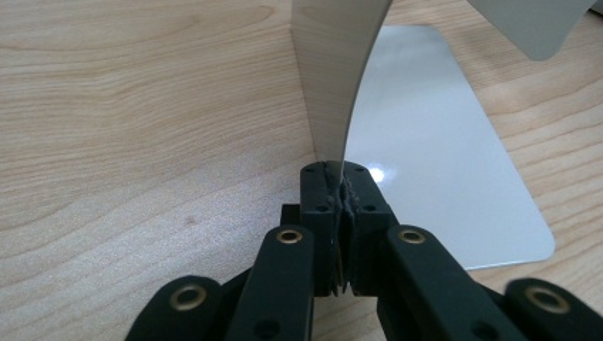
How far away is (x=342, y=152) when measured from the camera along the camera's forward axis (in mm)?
86

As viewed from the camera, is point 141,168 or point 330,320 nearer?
point 330,320

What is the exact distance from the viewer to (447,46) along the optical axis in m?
0.175

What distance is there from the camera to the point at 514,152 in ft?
0.453

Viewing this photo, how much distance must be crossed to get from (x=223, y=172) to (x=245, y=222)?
0.022m

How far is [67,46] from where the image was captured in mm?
145

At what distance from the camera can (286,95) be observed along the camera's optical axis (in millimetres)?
142

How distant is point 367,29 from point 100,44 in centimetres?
14.1

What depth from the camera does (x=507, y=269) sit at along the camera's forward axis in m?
0.109

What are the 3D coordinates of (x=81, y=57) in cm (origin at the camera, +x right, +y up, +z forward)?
(-10.2, 5.3, 14.2)

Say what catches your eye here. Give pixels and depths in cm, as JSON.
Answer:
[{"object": "bookend plate", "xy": [334, 78], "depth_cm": 8.7}]

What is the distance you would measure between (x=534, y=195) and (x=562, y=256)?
0.083 ft

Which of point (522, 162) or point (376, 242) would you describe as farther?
point (522, 162)

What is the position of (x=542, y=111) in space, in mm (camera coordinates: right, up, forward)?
(121, 30, 154)

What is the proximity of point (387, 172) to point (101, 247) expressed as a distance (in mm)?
106

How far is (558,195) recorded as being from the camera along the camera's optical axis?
128mm

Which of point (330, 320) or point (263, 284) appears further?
point (330, 320)

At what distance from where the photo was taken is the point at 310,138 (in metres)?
0.131
